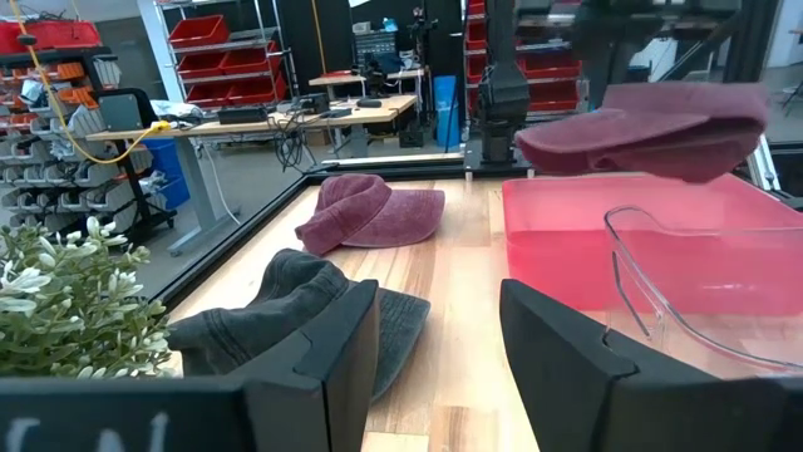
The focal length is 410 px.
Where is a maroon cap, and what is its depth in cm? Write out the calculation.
Position in the image: (369, 215)
Endpoints: (311, 217), (443, 202)
Size in the image = sqrt((443 - 311)**2 + (217 - 202)**2) = 133 px
True size ~ 17.6 cm
Distance = focal length * true size / size in the image = 410 * 17.6 / 133 = 54.3 cm
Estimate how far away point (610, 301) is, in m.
0.36
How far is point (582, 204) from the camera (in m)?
0.48
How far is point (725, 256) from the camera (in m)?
0.33
